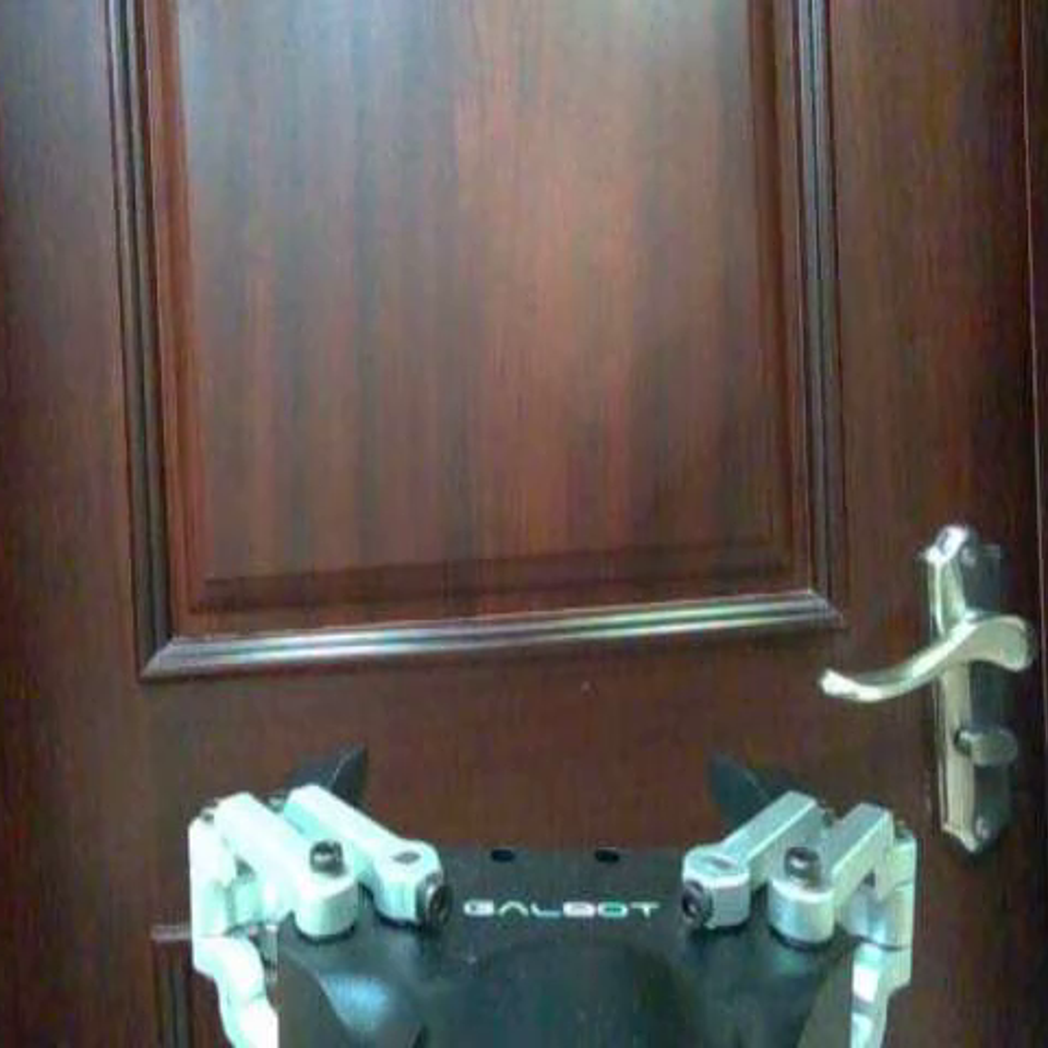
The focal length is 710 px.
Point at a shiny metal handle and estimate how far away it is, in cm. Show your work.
Position in the image: (985, 638)
Edges: (818, 682), (1031, 634)
Apparent size = √((1031 − 818)² + (682 − 634)²) = 218 px
Real size ≈ 11.3 cm
Depth = focal length × real size ÷ apparent size = 710 × 11.3 ÷ 218 = 36.8 cm
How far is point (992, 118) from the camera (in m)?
0.43
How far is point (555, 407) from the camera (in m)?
0.44
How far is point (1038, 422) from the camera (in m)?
0.42
